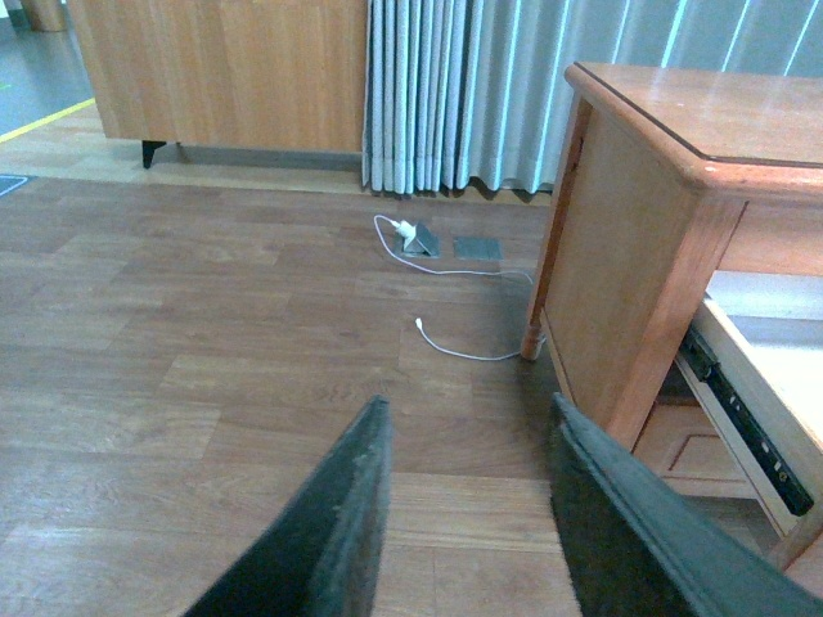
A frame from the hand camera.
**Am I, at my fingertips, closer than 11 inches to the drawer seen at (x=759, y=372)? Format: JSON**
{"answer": false}

